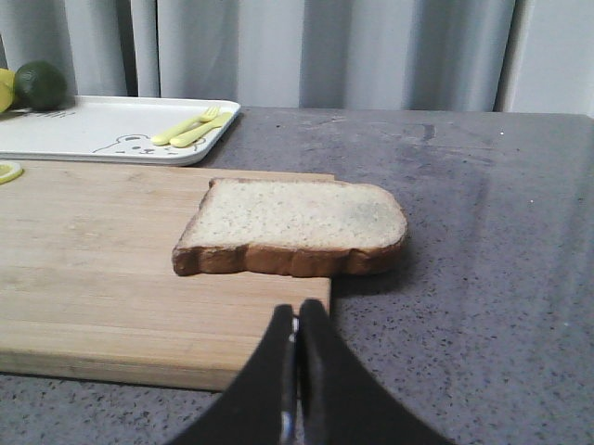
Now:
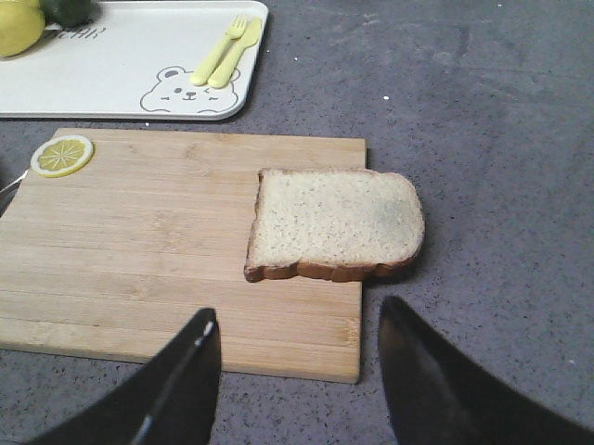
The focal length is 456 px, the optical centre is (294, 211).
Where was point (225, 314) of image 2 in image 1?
[137, 306]
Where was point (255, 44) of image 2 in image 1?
[224, 125]
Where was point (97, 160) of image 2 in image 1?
[22, 180]
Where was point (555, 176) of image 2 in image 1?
[548, 212]
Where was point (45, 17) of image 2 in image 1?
[14, 93]
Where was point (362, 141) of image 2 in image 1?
[330, 175]
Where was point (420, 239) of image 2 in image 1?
[403, 232]
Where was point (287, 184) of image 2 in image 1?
[242, 189]
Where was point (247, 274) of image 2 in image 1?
[176, 259]
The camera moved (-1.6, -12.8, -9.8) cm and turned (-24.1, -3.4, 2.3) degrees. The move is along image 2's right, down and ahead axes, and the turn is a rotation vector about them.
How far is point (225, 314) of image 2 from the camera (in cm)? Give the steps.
Match in image 1: (137, 306)
Lens distortion: small
Without the rotation = (137, 306) rotated by (24.1, 3.4, -2.3) degrees = (167, 117)
Shift in y = 117 − 314 = -197 px
Pixels from centre = 117 − 211 = -94 px
Depth = (focal length × move down − pixels from centre × move ahead) ÷ shift = (456 × (-12.8) − (-94) × (-9.8)) ÷ (-197) = (-5836.8 − 921.2) ÷ (-197) = -6758 ÷ (-197) = 34.3 cm
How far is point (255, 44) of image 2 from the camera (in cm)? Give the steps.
Match in image 1: (224, 125)
Lens distortion: small
Without the rotation = (224, 125) rotated by (24.1, 3.4, -2.3) degrees = (233, -101)
Shift in y = -101 − 44 = -145 px
Pixels from centre = -101 − 211 = -312 px
Depth = (focal length × move down − pixels from centre × move ahead) ÷ shift = (456 × (-12.8) − (-312) × (-9.8)) ÷ (-145) = (-5836.8 − 3057.6) ÷ (-145) = -8894.4 ÷ (-145) = 61.3 cm
